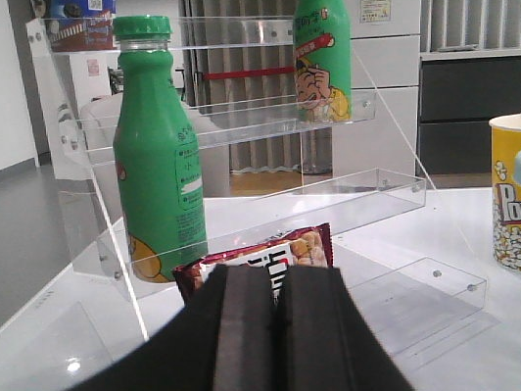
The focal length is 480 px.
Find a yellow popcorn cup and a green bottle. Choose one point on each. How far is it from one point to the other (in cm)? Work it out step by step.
Yellow popcorn cup: pixel (515, 131), depth: about 53.5 cm
Green bottle: pixel (156, 146), depth: about 35.9 cm
Difference across the image: about 35.5 cm
Depth difference = 53.5 - 35.9 = 17.6 cm
Total distance = sqrt(difference across the image^2 + depth difference^2) = sqrt(35.5^2 + 17.6^2) = 39.6 cm
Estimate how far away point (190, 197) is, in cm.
38.0
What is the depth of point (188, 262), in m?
0.380
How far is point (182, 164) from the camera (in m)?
0.370
